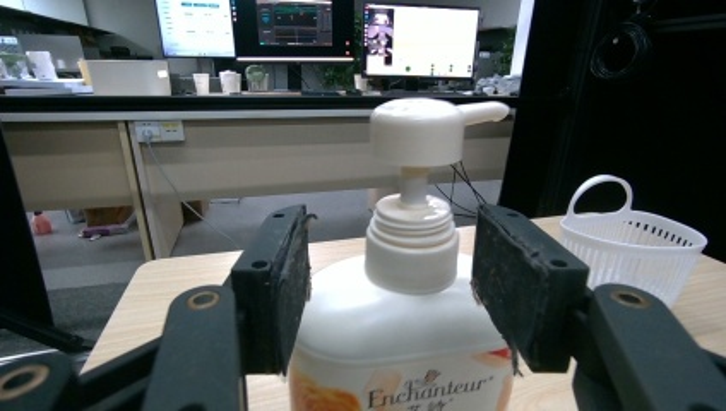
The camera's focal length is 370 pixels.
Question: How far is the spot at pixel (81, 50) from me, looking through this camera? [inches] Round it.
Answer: Approx. 157 inches

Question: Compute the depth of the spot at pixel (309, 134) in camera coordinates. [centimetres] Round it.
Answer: Approx. 160 centimetres

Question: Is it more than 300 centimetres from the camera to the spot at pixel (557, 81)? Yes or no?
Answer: No

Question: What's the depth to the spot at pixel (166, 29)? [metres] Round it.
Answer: Approx. 3.60 metres

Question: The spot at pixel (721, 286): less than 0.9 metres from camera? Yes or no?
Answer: Yes

